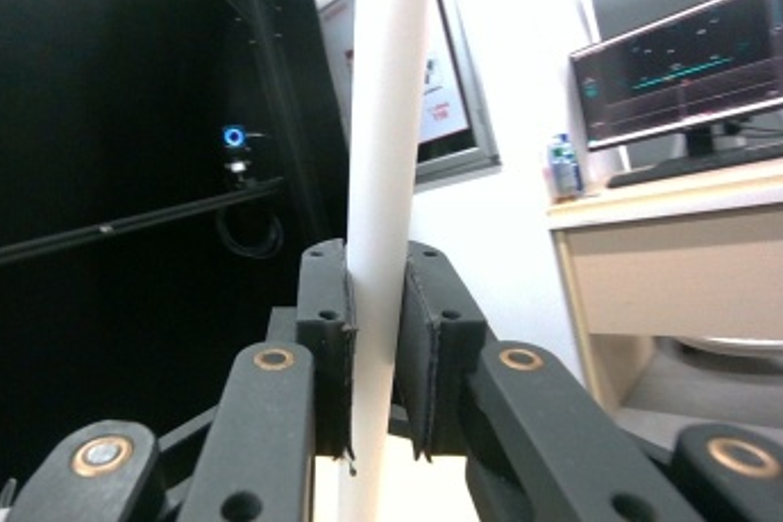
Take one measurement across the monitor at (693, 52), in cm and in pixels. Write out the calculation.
Actual size ≈ 35.0 cm
Opposite edges: (679, 14), (721, 124)
Size in pixels = √((721 − 679)² + (124 − 14)²) = 118 px
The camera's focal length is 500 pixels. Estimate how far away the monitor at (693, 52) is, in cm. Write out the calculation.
Depth = focal length × actual size / size in pixels = 500 × 35.0 / 118 = 148.3 cm
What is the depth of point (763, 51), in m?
1.34
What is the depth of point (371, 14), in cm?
7.6
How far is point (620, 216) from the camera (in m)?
1.37
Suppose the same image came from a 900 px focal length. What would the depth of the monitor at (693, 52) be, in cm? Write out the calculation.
Depth = focal length × actual size / size in pixels = 900 × 35.0 / 118 = 266.9 cm
